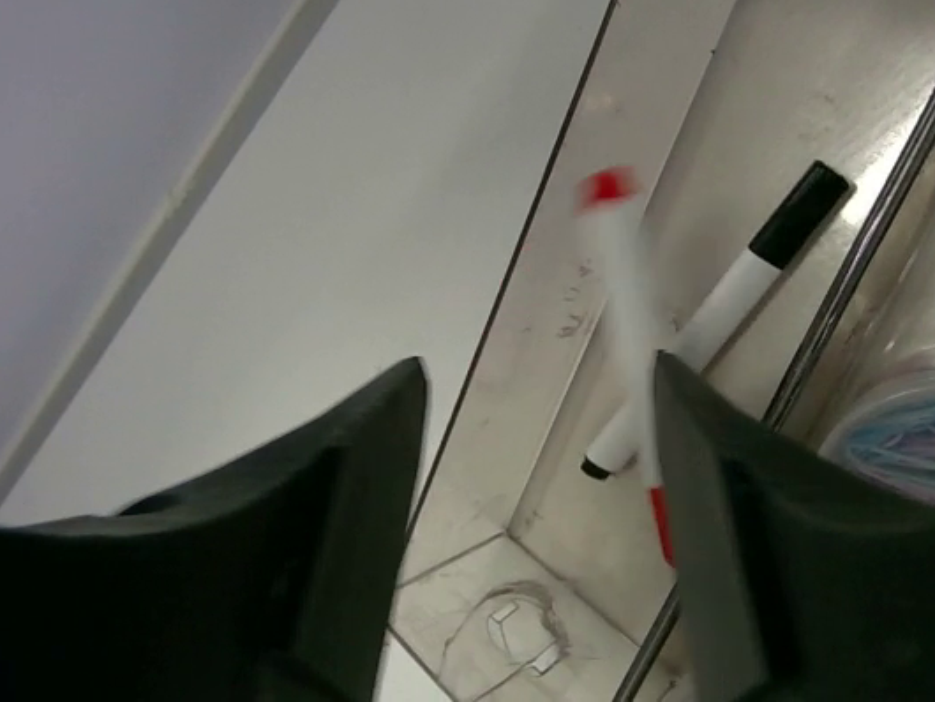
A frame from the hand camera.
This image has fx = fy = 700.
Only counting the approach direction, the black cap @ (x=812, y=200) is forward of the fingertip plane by six centimetres.
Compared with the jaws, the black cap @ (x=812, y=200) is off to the right.
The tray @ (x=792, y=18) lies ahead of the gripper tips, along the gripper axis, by eleven centimetres.
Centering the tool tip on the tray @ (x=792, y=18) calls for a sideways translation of seven centimetres right.
